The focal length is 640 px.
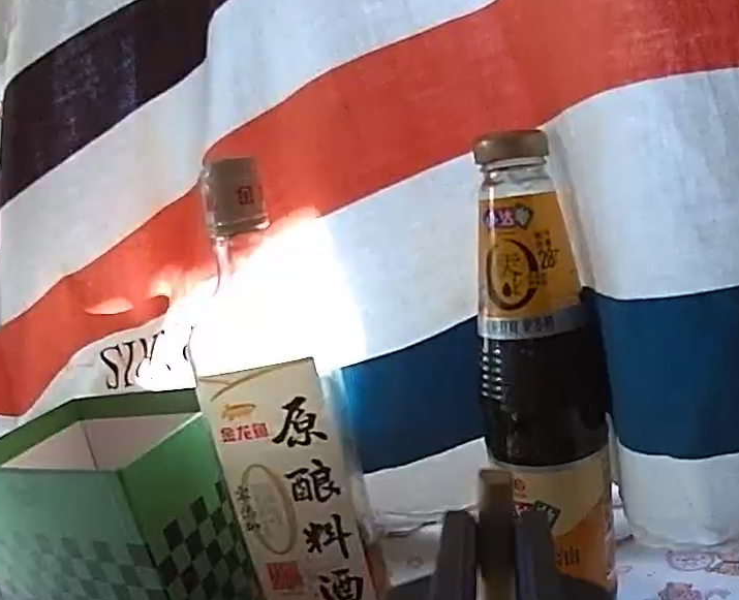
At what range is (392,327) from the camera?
1.033ft

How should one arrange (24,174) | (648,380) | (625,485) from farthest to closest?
1. (24,174)
2. (625,485)
3. (648,380)

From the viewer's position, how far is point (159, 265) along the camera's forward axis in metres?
0.400

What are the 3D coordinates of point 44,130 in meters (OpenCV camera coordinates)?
(-0.195, -0.102, 0.330)

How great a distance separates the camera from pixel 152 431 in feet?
1.388

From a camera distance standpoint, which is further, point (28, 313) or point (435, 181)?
point (28, 313)

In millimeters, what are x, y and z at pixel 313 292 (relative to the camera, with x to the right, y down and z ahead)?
(-28, -4, 319)

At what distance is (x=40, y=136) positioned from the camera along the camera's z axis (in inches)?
13.00

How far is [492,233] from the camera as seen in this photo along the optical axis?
263 millimetres

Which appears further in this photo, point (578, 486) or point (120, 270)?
point (120, 270)

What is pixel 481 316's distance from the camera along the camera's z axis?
0.909ft

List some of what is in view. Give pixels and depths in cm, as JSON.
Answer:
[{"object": "cooking wine bottle", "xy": [293, 475], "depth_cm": 28.6}, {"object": "green checkered box", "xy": [117, 547], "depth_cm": 28.2}, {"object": "dark sauce bottle", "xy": [541, 372], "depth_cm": 25.9}]

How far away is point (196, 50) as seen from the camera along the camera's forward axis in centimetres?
35.0

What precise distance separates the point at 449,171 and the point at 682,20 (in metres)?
0.133

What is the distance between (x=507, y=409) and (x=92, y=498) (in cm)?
20.5

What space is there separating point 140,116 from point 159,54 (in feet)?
0.128

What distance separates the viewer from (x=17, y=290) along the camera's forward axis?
36.3 centimetres

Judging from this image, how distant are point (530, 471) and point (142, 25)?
12.98 inches
